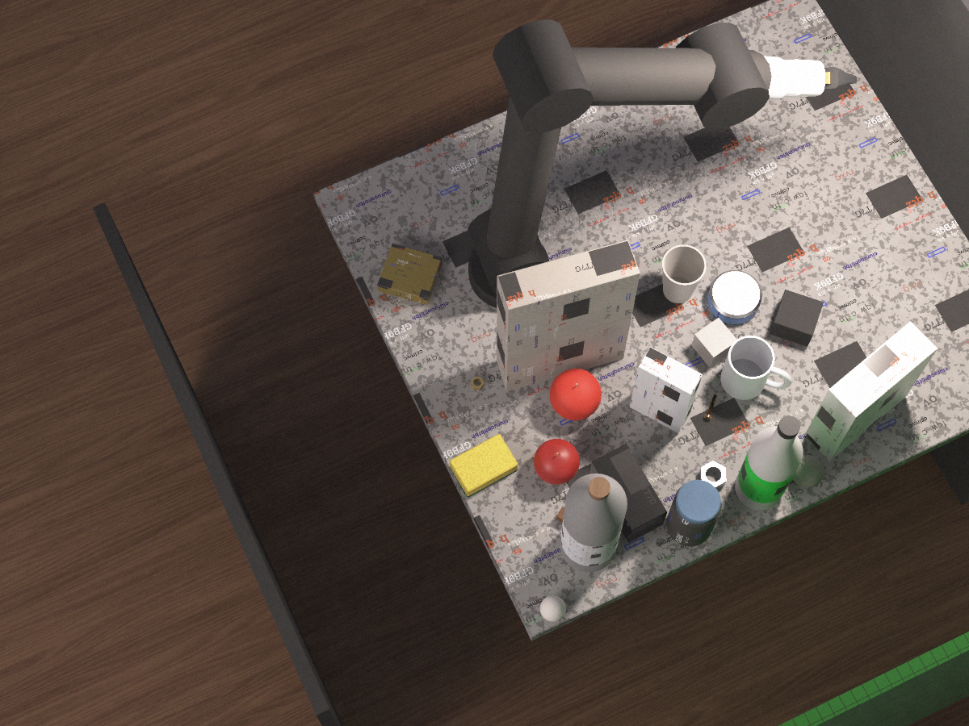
Operator: Checking: how far is the jar at pixel x=694, y=513 from my camera right now, in m? Answer in JSON.
Robot: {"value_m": 2.58}
Operator: From the jar at pixel x=694, y=513, how far is pixel x=799, y=324, in m? Answer in JSON.
Robot: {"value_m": 0.40}
Operator: The box at pixel x=870, y=390 is how far from the ball at pixel x=552, y=608, in m? Answer in JSON.
Robot: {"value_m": 0.57}
Operator: What's the depth of the ball at pixel x=552, y=608 in this frame, in m? Answer in JSON.
Robot: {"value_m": 2.63}
